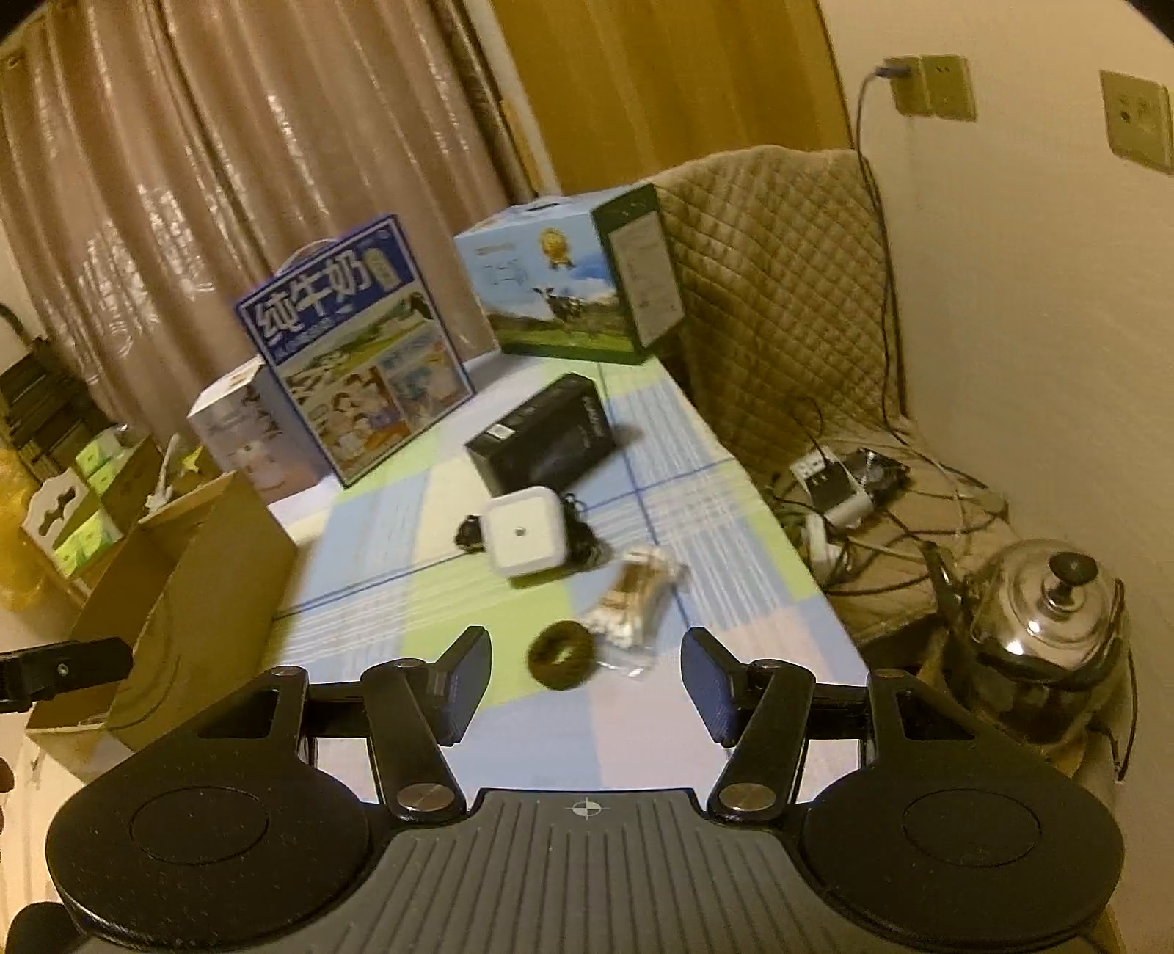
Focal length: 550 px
A grasp on the black box seen at (552, 439) requires a jaw opening of about 9 cm.
When the small packet seen at (625, 617) and the black box seen at (552, 439) are compared by camera distance, the farther is the black box.
Along its longest axis, the black box seen at (552, 439) measures 13 cm.
